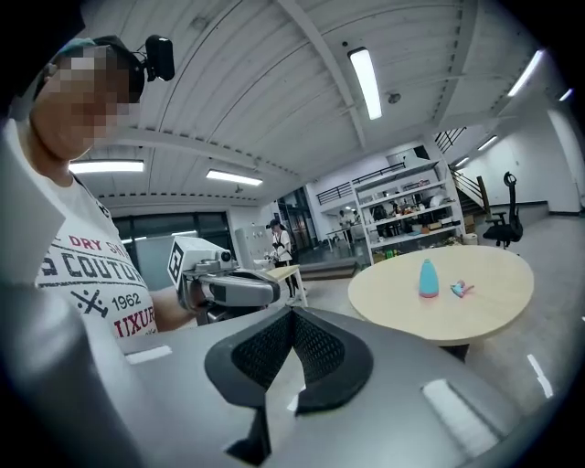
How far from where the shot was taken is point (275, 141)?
2163 millimetres

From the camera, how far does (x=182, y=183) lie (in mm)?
2353

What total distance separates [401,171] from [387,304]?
277.7 cm

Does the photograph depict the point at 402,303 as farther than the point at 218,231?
No

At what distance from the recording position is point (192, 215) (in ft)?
11.045

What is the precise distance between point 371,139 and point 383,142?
0.299 metres

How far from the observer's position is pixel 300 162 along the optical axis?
3.096 m

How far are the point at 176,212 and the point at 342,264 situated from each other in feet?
14.759

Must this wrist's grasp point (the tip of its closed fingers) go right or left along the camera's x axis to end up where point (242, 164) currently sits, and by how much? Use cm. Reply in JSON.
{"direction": "left", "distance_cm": 90.5}

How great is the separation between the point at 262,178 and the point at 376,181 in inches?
104.73

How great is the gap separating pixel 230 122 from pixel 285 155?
1.400m

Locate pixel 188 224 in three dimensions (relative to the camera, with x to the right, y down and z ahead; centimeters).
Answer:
(-285.7, -33.3, 325.0)

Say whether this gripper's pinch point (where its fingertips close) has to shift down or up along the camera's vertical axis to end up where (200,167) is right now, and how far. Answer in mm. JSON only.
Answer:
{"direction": "up", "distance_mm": 1349}

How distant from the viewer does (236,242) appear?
3.883 meters

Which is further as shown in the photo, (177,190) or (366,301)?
(177,190)

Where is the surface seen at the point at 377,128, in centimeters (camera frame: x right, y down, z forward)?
(176.5, -225.0, 215.9)

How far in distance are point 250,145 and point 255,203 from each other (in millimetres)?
2642

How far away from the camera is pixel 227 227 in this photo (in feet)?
13.209

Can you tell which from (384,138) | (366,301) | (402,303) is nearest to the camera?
(402,303)

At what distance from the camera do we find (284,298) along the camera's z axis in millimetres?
2659

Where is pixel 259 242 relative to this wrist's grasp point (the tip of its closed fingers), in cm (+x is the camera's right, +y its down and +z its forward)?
(-98.7, 12.9, 386.6)

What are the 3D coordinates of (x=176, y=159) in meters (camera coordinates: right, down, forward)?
(-1.906, -1.266, 1.688)

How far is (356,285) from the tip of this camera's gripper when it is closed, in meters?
0.812

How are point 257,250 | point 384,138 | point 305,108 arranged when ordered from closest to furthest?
point 305,108 < point 384,138 < point 257,250

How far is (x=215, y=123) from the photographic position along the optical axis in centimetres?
139.7

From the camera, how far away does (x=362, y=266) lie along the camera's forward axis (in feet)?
10.249

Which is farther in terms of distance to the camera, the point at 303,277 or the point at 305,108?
the point at 303,277
